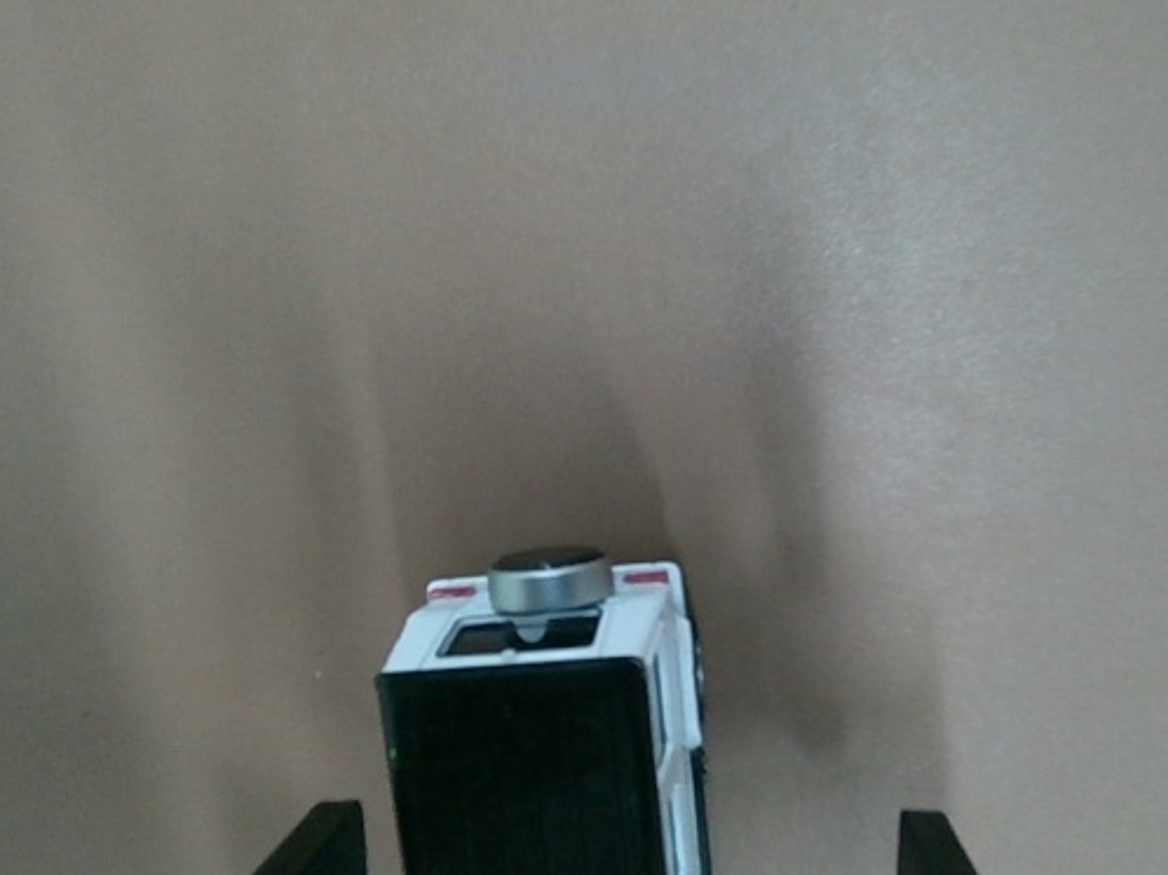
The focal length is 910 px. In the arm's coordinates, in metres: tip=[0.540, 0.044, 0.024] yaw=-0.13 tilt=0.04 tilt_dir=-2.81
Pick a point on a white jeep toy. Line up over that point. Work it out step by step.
White jeep toy: at (559, 850)
Where the gripper would land: (640, 831)
Offset right in the picture ≈ -0.009 m
Offset up in the picture ≈ 0.011 m (measured in the arm's xy plane; from this camera angle, the point appears below the landing spot)
Picture right, in the arm's axes = (cos(yaw), sin(yaw)) = (cos(-0.13), sin(-0.13)) = (0.992, -0.130)
Picture up, in the arm's axes = (-sin(yaw), cos(yaw)) = (0.130, 0.992)
Move = offset right × picture right + offset up × picture up = -0.009 × (0.992, -0.130) + 0.011 × (0.130, 0.992) = (-0.007, 0.012) m
New position = tip + move = (0.540, 0.044) + (-0.007, 0.012) = (0.533, 0.056) m
Distance to move = √((-0.007)² + 0.012²) = 0.014 m
Lined up before moving (within 0.02 m)? 0.014 < 0.02, so yes
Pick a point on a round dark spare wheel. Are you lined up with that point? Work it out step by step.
Round dark spare wheel: at (549, 575)
Where the gripper would land: (640, 831)
Offset right in the picture ≈ -0.013 m
Offset up in the picture ≈ 0.050 m
Picture right, in the arm's axes = (cos(yaw), sin(yaw)) = (cos(-0.13), sin(-0.13)) = (0.992, -0.130)
Picture up, in the arm's axes = (-sin(yaw), cos(yaw)) = (0.130, 0.992)
Move = offset right × picture right + offset up × picture up = -0.013 × (0.992, -0.130) + 0.050 × (0.130, 0.992) = (-0.006, 0.051) m
New position = tip + move = (0.540, 0.044) + (-0.006, 0.051) = (0.534, 0.095) m
Distance to move = √((-0.006)² + 0.051²) = 0.051 m
Lined up (within 0.02 m)? 0.051 ≥ 0.02, so no
